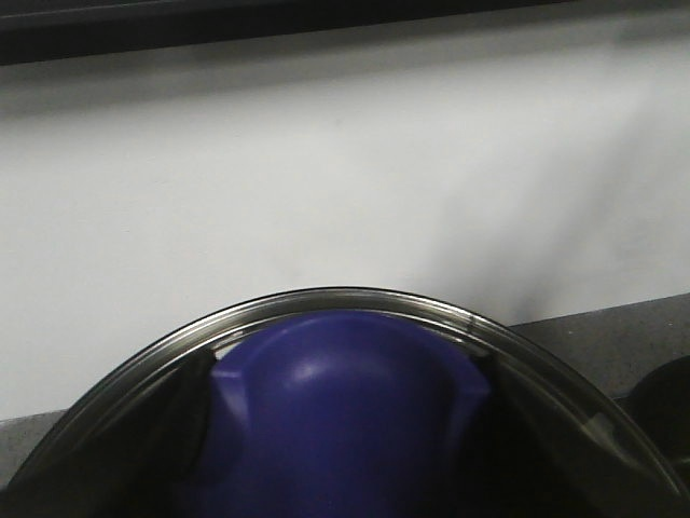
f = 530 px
the depth at the surface at (598,63)? I'd estimate 15.0 inches.
Less than 10 inches between the lens and the surface at (513,249)? Return a boolean. False
I need to know if the surface at (132,230) is closer than 30 inches to the camera. Return a boolean. True
How far away from the viewer does the surface at (67,189) sit? The camera is 13.8 inches from the surface at (67,189).
Compared with the surface at (589,42), is the surface at (301,437) closer to the camera? Return a boolean. True
How far is the surface at (466,228) from where the picture was taken? The depth is 17.2 inches.
